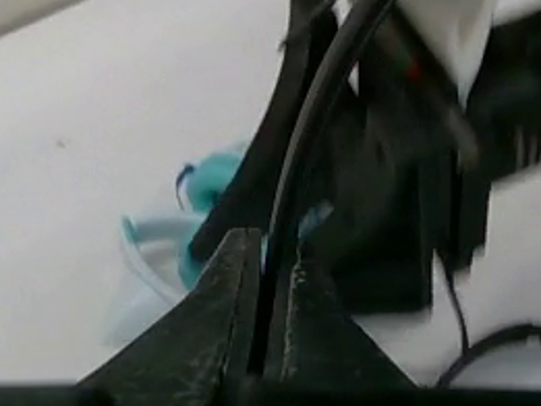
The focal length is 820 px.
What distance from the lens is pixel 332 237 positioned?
0.280 metres

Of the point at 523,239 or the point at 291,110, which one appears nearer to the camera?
the point at 291,110

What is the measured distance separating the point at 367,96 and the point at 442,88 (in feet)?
0.088

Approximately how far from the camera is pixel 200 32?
74.0 cm

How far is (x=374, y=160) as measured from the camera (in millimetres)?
254

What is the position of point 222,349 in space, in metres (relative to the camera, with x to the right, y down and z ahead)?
(-0.005, 0.016, 0.093)

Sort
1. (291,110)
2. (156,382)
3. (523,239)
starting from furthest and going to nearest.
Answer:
1. (523,239)
2. (291,110)
3. (156,382)

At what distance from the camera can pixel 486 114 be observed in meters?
0.257

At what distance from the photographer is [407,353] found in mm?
547

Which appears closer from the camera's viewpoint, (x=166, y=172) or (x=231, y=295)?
(x=231, y=295)

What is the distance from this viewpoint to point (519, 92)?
0.848 ft

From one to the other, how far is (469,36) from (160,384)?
0.180 meters

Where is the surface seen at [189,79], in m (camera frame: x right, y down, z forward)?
(-0.069, -0.107, 0.702)

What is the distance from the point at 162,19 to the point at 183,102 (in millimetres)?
108

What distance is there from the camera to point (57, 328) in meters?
0.558

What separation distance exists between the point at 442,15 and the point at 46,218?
0.442 m

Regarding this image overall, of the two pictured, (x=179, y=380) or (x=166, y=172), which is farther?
(x=166, y=172)

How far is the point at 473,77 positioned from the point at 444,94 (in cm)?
1.4

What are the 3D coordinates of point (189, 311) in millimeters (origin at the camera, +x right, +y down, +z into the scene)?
(-10, 14, 105)

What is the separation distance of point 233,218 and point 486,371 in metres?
0.292

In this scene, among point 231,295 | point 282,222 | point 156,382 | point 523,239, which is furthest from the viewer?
point 523,239

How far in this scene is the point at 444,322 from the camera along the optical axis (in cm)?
56.1

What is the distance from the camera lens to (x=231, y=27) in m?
0.745
